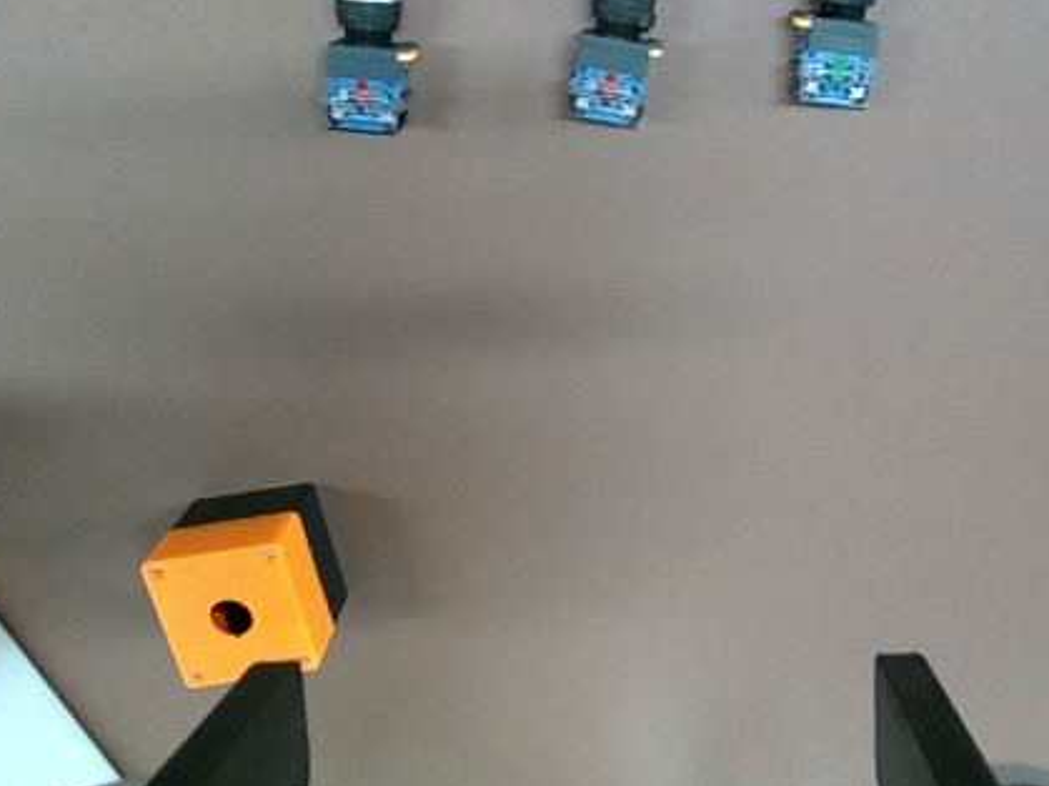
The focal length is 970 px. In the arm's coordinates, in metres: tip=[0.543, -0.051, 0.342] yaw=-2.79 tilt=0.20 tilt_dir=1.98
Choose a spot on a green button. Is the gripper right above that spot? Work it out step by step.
Green button: pixel (364, 38)
Where the gripper would land: (616, 224)
Error right in the picture ≈ -0.113 m
Error up in the picture ≈ 0.094 m
Picture right, in the arm's axes = (cos(yaw), sin(yaw)) = (cos(-2.79), sin(-2.79)) = (-0.939, -0.344)
Picture up, in the arm's axes = (-sin(yaw), cos(yaw)) = (0.344, -0.939)
Move = error right · picture right + error up · picture up = -0.113 · (-0.939, -0.344) + 0.094 · (0.344, -0.939) = (0.138, -0.049) m
Target = tip + move = (0.543, -0.051) + (0.138, -0.049) = (0.681, -0.100) m
Distance to move = √(0.138² + (-0.049)²) = 0.146 m
Lined up (within 0.02 m)? 0.146 ≥ 0.02, so no
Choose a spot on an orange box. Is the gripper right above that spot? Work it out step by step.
Orange box: pixel (239, 597)
Where the gripper would land: (616, 224)
Error right in the picture ≈ -0.194 m
Error up in the picture ≈ -0.174 m
Picture right, in the arm's axes = (cos(yaw), sin(yaw)) = (cos(-2.79), sin(-2.79)) = (-0.939, -0.344)
Picture up, in the arm's axes = (-sin(yaw), cos(yaw)) = (0.344, -0.939)
Move = error right · picture right + error up · picture up = -0.194 · (-0.939, -0.344) + (-0.174) · (0.344, -0.939) = (0.122, 0.230) m
Target = tip + move = (0.543, -0.051) + (0.122, 0.230) = (0.665, 0.179) m
Distance to move = √(0.122² + 0.230²) = 0.260 m
Lined up (within 0.02 m)? 0.260 ≥ 0.02, so no
